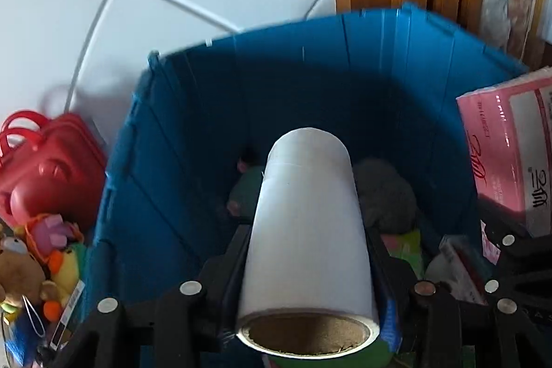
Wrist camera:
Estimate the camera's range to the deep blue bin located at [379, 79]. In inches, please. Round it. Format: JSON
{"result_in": 17}

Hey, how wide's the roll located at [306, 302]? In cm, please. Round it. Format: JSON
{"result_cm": 4}

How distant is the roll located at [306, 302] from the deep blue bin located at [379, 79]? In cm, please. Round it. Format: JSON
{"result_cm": 43}

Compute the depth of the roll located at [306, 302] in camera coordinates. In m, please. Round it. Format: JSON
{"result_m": 0.07}

